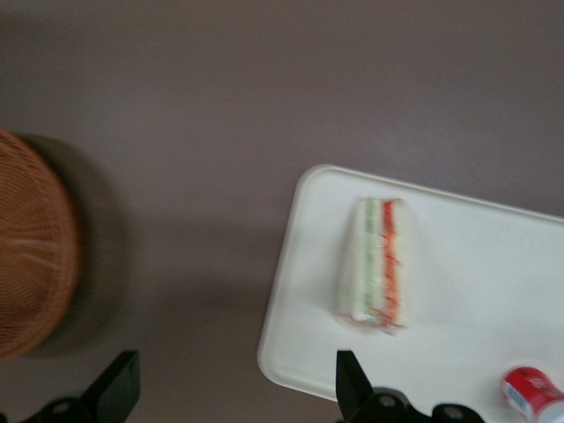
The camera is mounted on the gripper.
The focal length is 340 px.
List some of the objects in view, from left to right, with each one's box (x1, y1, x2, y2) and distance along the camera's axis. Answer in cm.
brown wicker basket: [0, 129, 80, 361], 42.9 cm
white plastic tray: [258, 166, 564, 423], 37.0 cm
wrapped sandwich: [338, 197, 405, 329], 36.6 cm
red soda can: [501, 367, 564, 423], 34.3 cm

